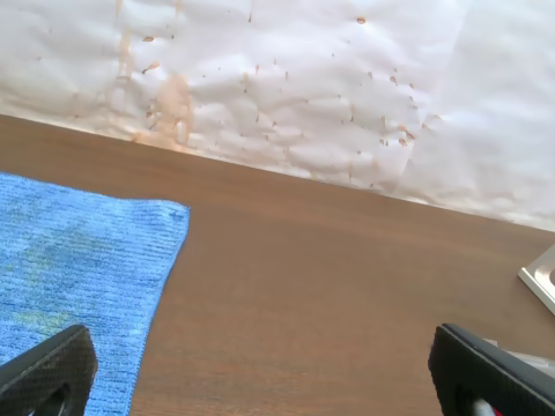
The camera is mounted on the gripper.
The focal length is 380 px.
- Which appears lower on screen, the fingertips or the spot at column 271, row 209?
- In the image, the fingertips appear lower than the spot at column 271, row 209.
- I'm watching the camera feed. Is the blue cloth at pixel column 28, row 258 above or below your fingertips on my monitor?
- In the 2D image, the blue cloth at pixel column 28, row 258 is above the fingertips.
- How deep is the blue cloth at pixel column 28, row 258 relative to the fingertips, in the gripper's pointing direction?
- Approx. 19.4 cm.
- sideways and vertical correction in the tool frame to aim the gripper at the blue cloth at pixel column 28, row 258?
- Go 21.4 cm left and 11.4 cm down.
